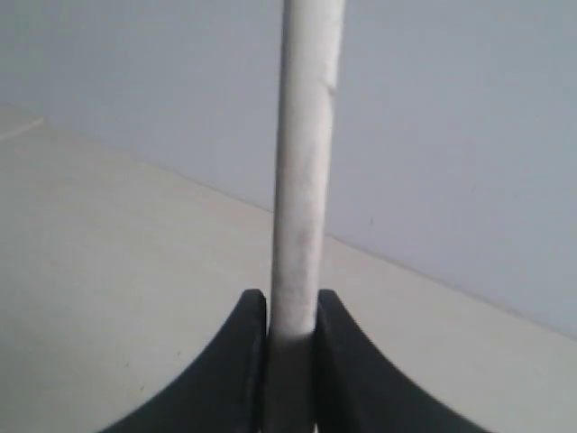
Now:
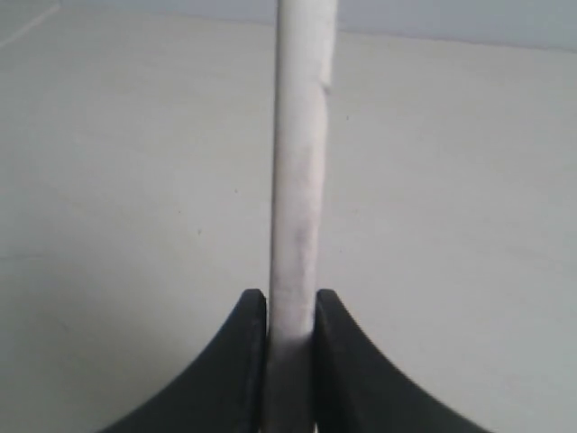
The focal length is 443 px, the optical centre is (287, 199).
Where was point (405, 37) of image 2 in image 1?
[334, 232]
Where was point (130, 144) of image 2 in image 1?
[95, 281]
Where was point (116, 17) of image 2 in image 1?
[101, 145]
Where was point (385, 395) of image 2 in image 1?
on the gripper
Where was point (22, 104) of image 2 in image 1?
out of view
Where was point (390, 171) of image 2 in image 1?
hidden
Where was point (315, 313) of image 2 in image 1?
on the gripper
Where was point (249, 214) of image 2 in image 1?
hidden
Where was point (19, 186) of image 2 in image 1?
out of view
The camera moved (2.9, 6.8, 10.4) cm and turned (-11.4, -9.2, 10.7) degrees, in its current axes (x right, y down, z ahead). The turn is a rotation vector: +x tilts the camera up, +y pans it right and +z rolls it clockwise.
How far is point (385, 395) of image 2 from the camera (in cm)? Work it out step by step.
Match in image 1: it moves with the camera, so can't triangulate
Depth ≈ 7.1 cm
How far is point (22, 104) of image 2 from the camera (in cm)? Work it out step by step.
Match in image 1: out of view, so can't triangulate
Depth ≈ 50.5 cm
